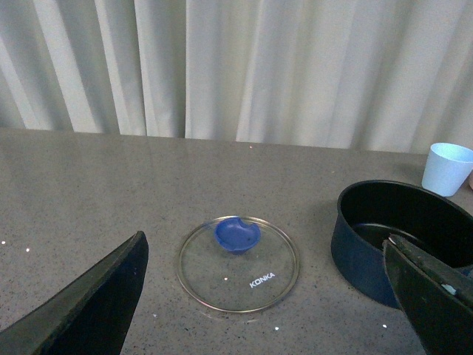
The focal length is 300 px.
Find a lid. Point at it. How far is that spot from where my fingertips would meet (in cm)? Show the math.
Where the fingertips would meet: pixel (261, 244), depth ≈ 10.2 cm
Lid: pixel (229, 276), depth ≈ 38.4 cm
Forward = object depth − fingertip depth = 38.4 − 10.2 = 28.2 cm
Right of the fingertips ≈ -1.7 cm
Down from the fingertips ≈ 10.2 cm
Total distance = √(forward² + right² + down²) = √(28.2² + (-1.7)² + 10.2²) = 30.0 cm
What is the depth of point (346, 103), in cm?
66.2
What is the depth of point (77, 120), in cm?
75.0
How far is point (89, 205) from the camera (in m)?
0.51
